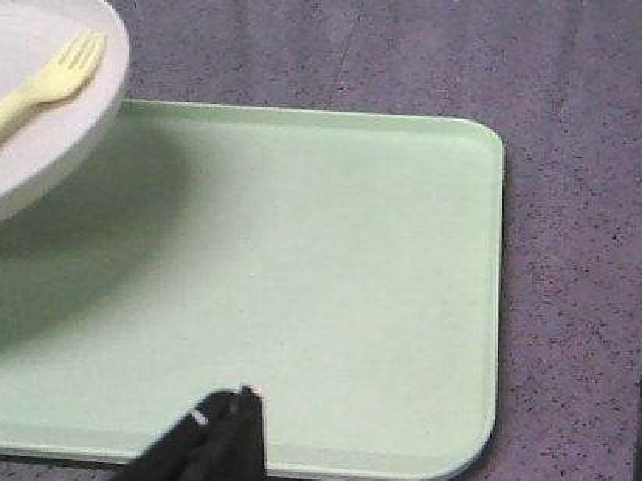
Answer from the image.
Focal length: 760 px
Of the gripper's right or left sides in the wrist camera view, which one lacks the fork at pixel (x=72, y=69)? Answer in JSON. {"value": "right"}
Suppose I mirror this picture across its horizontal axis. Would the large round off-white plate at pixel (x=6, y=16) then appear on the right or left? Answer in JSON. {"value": "left"}
